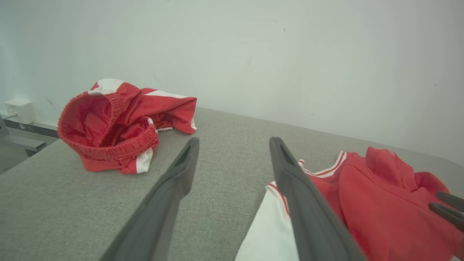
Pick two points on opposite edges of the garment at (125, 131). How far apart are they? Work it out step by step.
Real size ≈ 12.2 cm
Edges: (117, 169), (136, 87)
Apparent size = √((136 - 117)² + (169 - 87)²) = 84 px
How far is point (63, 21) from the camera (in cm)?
53.6
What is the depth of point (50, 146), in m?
0.275
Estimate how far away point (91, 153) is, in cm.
20.4
